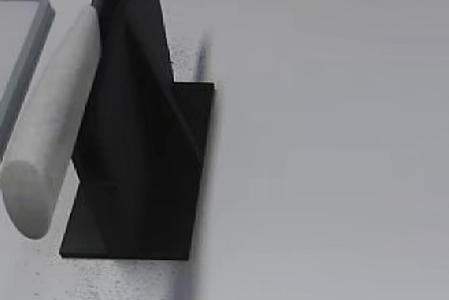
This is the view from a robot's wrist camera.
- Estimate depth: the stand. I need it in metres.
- 0.408 m
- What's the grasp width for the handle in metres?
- 0.024 m
